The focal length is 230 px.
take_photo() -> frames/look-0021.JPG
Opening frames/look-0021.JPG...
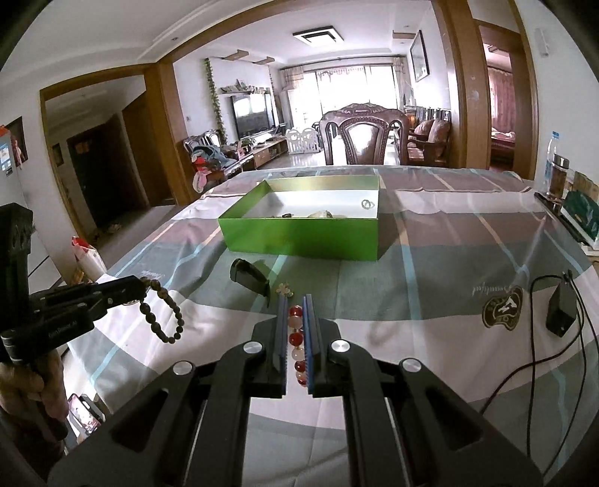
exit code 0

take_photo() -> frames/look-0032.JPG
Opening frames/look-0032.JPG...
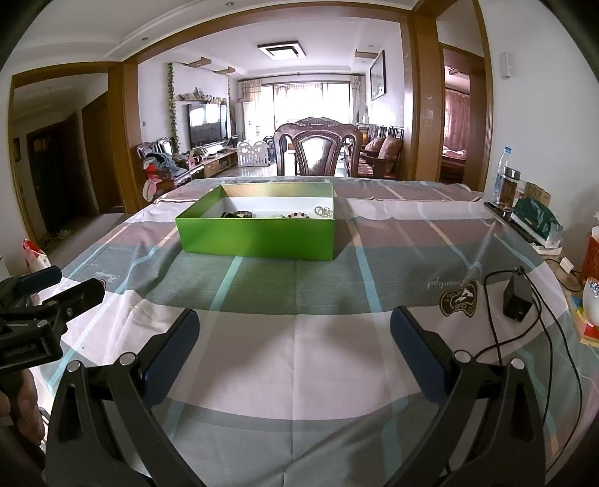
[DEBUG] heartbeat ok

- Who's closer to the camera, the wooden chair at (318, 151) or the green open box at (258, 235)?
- the green open box
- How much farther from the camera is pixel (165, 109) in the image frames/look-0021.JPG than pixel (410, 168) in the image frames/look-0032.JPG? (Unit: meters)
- 0.40 m
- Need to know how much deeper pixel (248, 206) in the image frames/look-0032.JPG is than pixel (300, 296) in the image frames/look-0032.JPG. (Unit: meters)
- approximately 0.25 m
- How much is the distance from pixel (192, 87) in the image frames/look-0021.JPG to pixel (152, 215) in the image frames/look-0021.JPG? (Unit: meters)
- approximately 2.23 m
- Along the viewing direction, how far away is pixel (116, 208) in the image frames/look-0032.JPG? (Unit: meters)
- approximately 2.98 m
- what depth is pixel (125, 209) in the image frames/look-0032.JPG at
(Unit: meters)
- approximately 2.81 m
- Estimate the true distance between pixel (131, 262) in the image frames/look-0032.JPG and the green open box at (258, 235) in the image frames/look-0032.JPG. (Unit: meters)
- approximately 0.27 m
